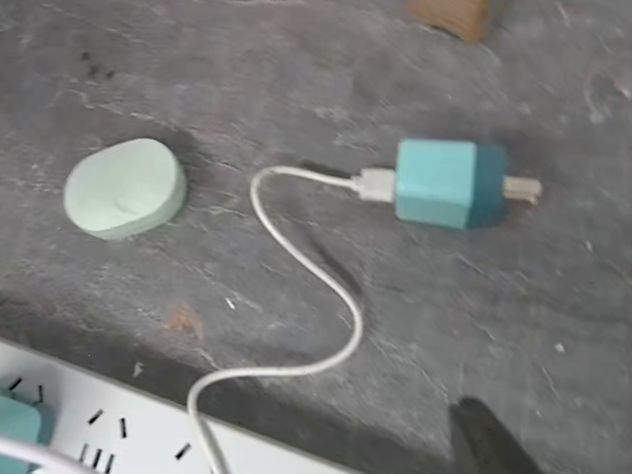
[request] Using depth, how far is the small teal cube charger @ (449,184) from the pale mint-green oval earbud case @ (125,188) (inches)? Digits only.
[reply] 6.4
[request] Between the pale mint-green oval earbud case and the long white power strip, which is at greater depth?
[reply] pale mint-green oval earbud case
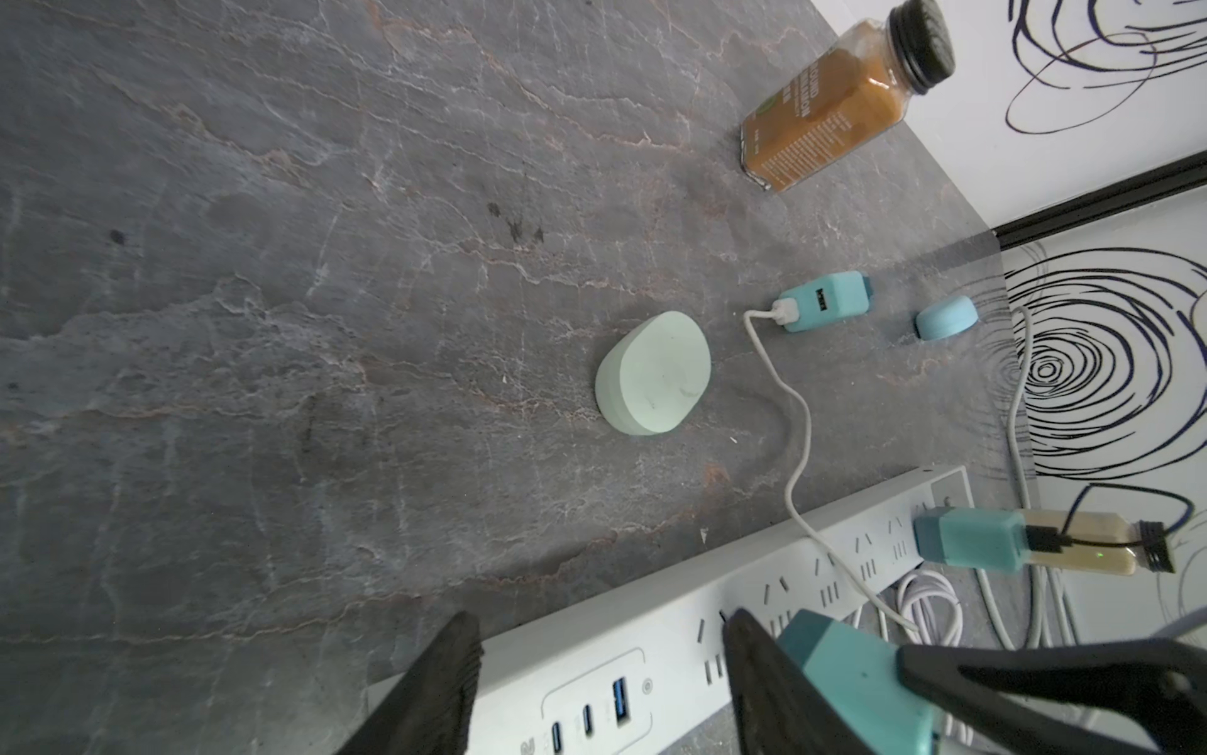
[request] Using depth, how far is the power strip @ (665,608) from the blue case @ (947,319) (inches)? Digits only.
[reply] 15.6
[request] Between the pale green headset case @ (653,371) and the spare charger, which is at greater depth?
[reply] spare charger
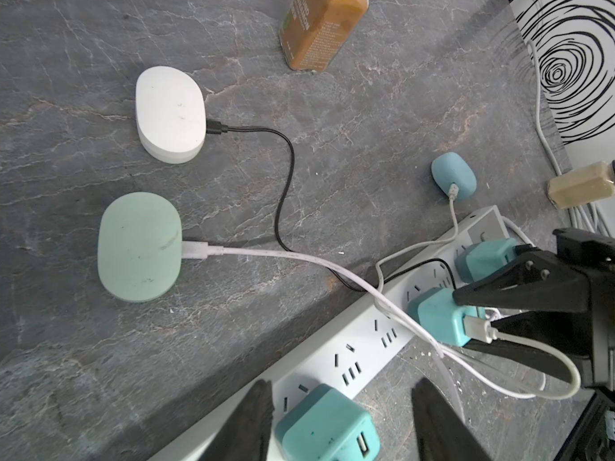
[request] Using depth, how far is the white power strip @ (335,367) from the grey stone-patterned table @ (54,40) (inches)? Digits only.
[reply] 10.8
[request] Between the white power strip and the teal cube charger, which is at greater depth?
[reply] teal cube charger
